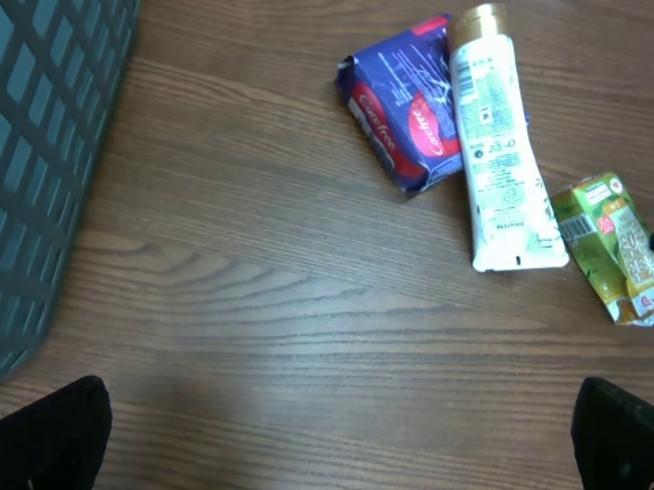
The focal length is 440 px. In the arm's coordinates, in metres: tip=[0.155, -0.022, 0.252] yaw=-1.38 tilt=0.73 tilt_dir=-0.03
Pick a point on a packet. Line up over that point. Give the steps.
Packet: at (636, 285)
Where the gripper would land: (267, 369)
Error right in the picture ≈ 0.299 m
Error up in the picture ≈ 0.070 m
Picture right, in the arm's axes = (cos(yaw), sin(yaw)) = (cos(-1.38), sin(-1.38)) = (0.190, -0.982)
Picture up, in the arm's axes = (-sin(yaw), cos(yaw)) = (0.982, 0.190)
Move = error right × picture right + error up × picture up = 0.299 × (0.190, -0.982) + 0.070 × (0.982, 0.190) = (0.126, -0.280) m
Target = tip + move = (0.155, -0.022) + (0.126, -0.280) = (0.281, -0.302) m
Length of the move = √(0.126² + (-0.280)²) = 0.307 m
Lined up before moving (within 0.02 m)? 0.307 ≥ 0.02, so no
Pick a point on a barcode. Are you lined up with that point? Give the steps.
Barcode: at (575, 226)
Where the gripper would land: (267, 369)
Error right in the picture ≈ 0.262 m
Error up in the picture ≈ 0.124 m
Picture right, in the arm's axes = (cos(yaw), sin(yaw)) = (cos(-1.38), sin(-1.38)) = (0.190, -0.982)
Picture up, in the arm's axes = (-sin(yaw), cos(yaw)) = (0.982, 0.190)
Move = error right × picture right + error up × picture up = 0.262 × (0.190, -0.982) + 0.124 × (0.982, 0.190) = (0.172, -0.234) m
Target = tip + move = (0.155, -0.022) + (0.172, -0.234) = (0.327, -0.256) m
Length of the move = √(0.172² + (-0.234)²) = 0.290 m
Lined up (within 0.02 m)? 0.290 ≥ 0.02, so no
